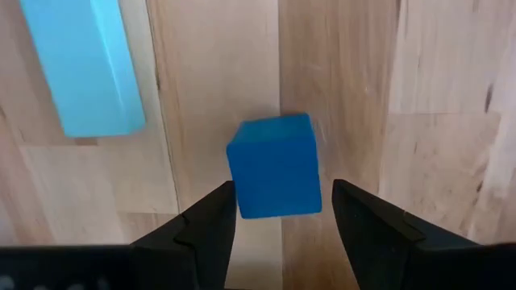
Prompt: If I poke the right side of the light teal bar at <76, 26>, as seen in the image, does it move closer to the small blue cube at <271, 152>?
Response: no

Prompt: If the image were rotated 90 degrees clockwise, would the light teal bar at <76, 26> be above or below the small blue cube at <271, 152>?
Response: above

